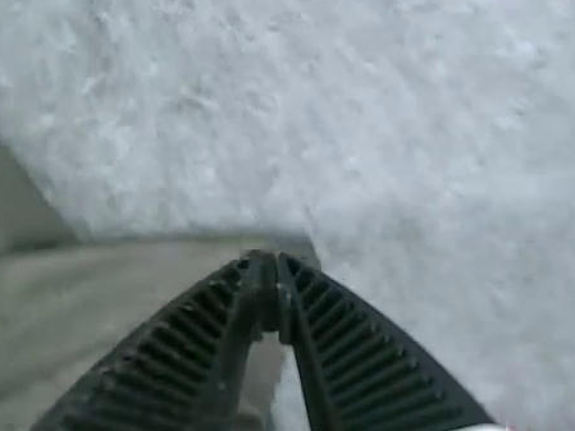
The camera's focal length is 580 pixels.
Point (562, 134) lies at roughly 165 millimetres from the camera.
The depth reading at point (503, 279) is 183 millimetres.
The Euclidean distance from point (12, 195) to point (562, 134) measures 157 millimetres.
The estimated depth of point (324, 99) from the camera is 158 millimetres.
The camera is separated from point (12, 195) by 165 millimetres.
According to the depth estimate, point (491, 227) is 176 millimetres from the camera.
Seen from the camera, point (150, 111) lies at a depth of 159 millimetres.
